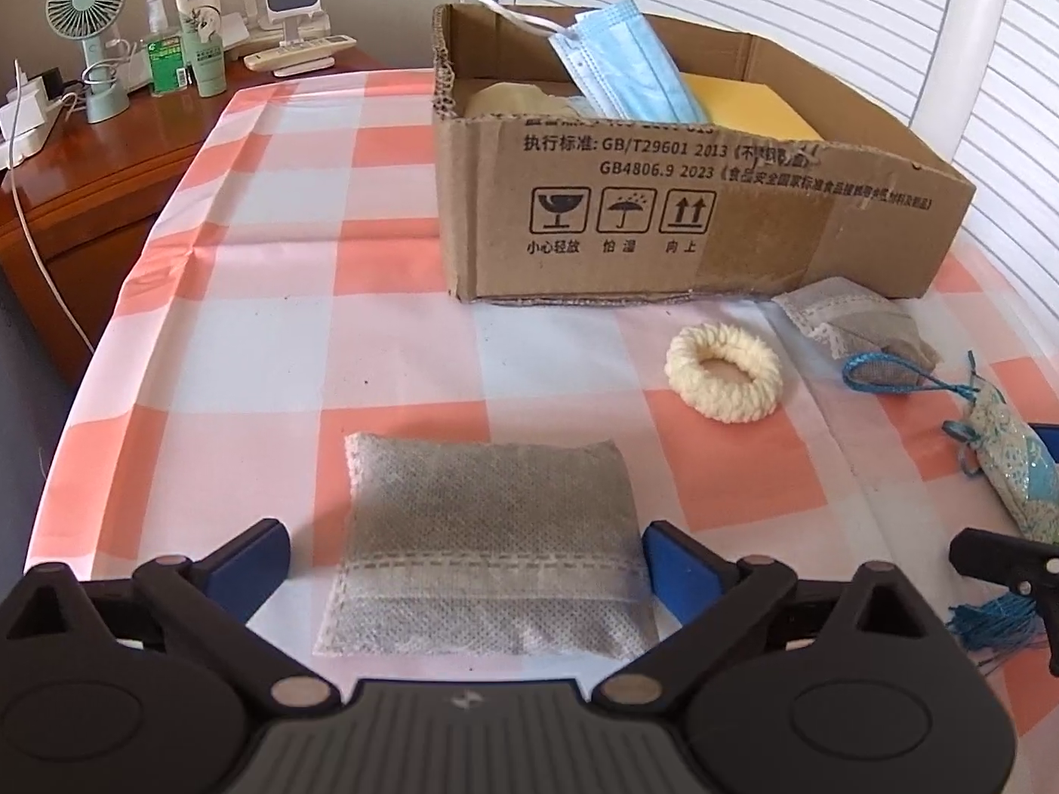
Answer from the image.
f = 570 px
Suppose the yellow sponge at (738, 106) gets nudged to the right in the picture; would it end up more centred? Return JSON. Answer: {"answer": "no"}
If the grey pouch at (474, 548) were packed so it is in the same image column as the yellow sponge, would that mean pushing it left? Return JSON. Answer: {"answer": "no"}
If the image is revealed gradually from the bottom up, which of the grey pouch or the yellow sponge appears first? Return JSON. Answer: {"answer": "the grey pouch"}
